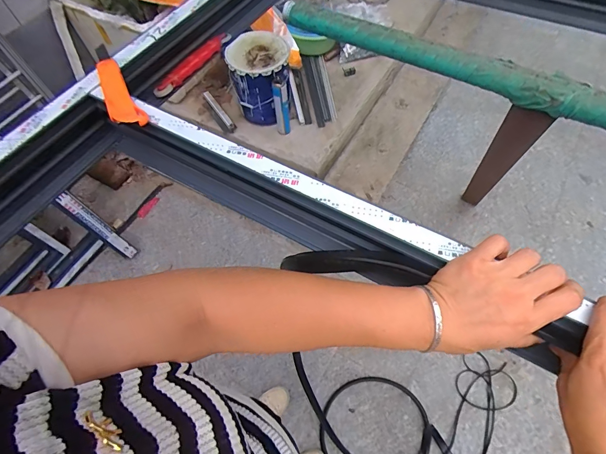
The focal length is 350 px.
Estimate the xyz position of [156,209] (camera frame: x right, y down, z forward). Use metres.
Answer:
(-0.751, -0.092, 1.802)

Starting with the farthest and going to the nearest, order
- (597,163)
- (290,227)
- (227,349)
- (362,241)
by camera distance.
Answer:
(597,163), (290,227), (362,241), (227,349)

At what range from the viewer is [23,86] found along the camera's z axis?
1883mm

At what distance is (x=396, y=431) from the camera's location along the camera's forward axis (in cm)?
127.5

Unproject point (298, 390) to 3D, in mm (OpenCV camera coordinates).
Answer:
(-19, 631, 1359)

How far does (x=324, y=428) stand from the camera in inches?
50.48

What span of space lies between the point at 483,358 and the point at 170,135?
141.5cm

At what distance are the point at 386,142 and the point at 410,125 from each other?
0.660 feet

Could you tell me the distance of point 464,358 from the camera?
137.5cm

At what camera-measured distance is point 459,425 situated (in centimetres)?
126.5

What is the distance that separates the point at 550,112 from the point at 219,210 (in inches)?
56.17

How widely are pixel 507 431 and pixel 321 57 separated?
1964 mm

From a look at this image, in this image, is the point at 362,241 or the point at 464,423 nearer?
the point at 362,241

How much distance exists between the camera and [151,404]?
0.247 metres

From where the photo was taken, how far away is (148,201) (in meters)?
1.806

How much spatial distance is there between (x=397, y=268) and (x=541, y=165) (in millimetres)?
1888

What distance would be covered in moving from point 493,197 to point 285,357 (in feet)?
4.086

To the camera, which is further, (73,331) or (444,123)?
(444,123)

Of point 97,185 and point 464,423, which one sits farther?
point 97,185

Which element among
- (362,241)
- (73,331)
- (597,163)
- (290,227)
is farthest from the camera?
(597,163)

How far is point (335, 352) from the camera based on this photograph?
4.639 feet

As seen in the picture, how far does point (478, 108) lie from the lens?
199.0 centimetres

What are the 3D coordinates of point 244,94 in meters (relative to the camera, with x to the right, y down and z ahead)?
(-0.278, -0.624, 1.659)
